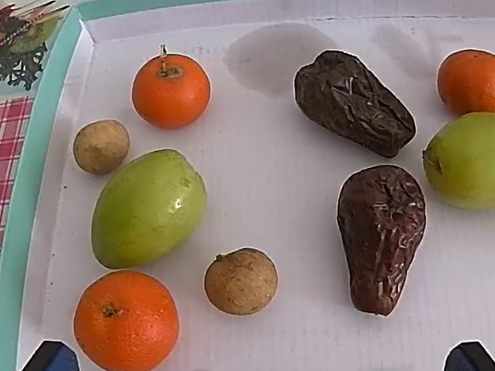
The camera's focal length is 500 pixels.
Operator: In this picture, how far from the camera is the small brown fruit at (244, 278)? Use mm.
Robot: Close to 178 millimetres.
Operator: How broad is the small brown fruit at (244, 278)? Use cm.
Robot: I'd put it at 2.7 centimetres.
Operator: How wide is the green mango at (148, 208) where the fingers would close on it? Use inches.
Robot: 2.0 inches
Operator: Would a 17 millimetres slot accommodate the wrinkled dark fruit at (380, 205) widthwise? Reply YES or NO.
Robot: NO
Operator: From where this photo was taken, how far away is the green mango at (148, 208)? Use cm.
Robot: That's 18.3 centimetres.
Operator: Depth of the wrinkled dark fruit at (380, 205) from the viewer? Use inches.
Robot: The wrinkled dark fruit at (380, 205) sits about 7.0 inches away.
